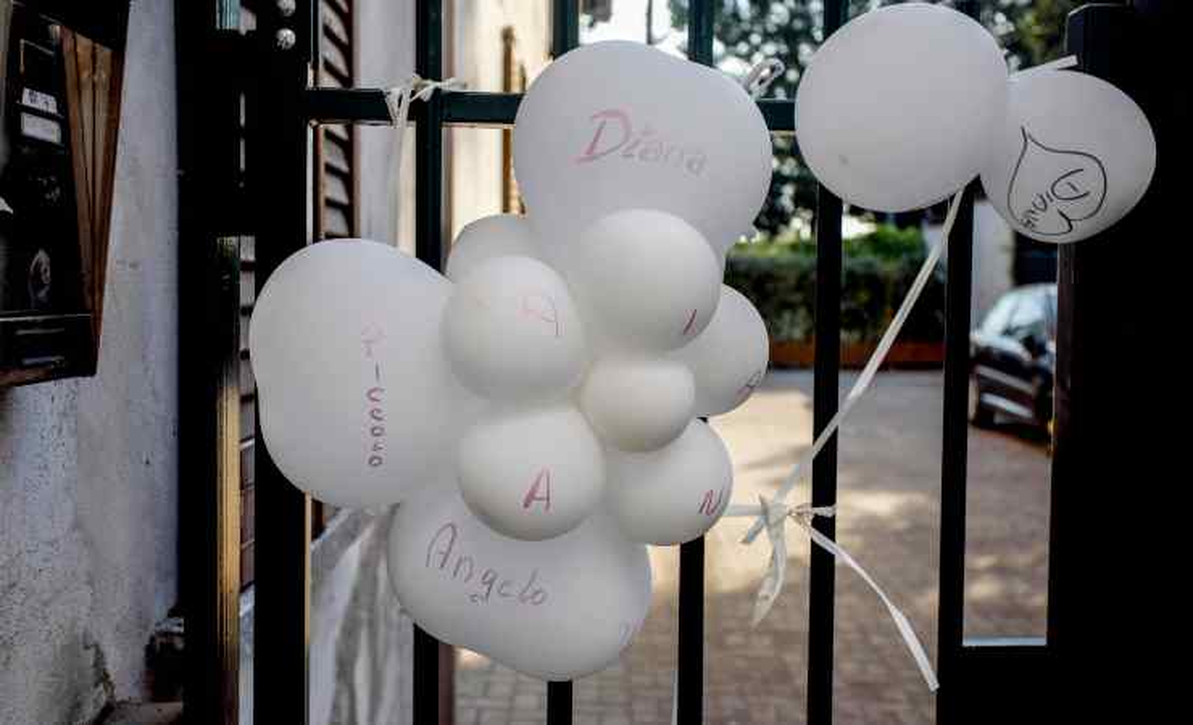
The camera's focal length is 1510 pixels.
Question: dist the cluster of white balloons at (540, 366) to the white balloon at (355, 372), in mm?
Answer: 161 millimetres

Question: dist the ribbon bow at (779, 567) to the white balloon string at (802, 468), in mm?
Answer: 97 millimetres

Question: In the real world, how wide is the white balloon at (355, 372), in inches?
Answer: 6.3 inches

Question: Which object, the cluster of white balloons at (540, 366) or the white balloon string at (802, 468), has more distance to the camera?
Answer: the white balloon string

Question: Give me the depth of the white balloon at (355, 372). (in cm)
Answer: 126.2 centimetres

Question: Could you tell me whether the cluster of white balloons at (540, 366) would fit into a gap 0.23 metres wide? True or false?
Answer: false

